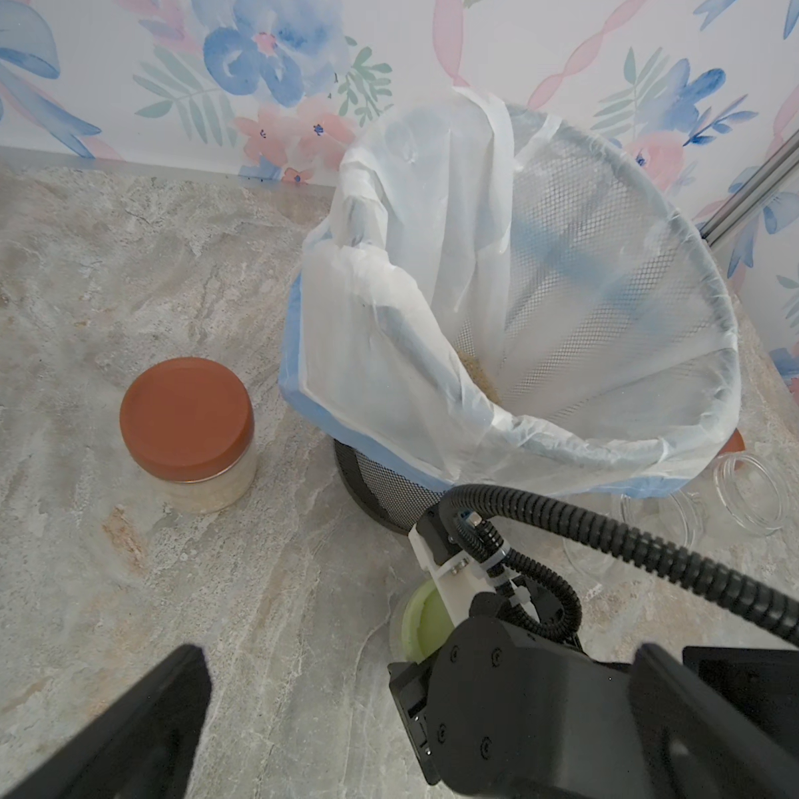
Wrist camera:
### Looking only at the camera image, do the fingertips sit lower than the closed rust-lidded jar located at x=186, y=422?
Yes.

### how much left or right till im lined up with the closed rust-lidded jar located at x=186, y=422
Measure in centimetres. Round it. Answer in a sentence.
To line the gripper up with the closed rust-lidded jar located at x=186, y=422, it needs to move 16 cm left.

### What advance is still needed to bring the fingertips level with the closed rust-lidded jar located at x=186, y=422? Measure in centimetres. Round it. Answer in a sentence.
The closed rust-lidded jar located at x=186, y=422 lies ahead of the gripper tips, along the gripper axis, by 20 cm.

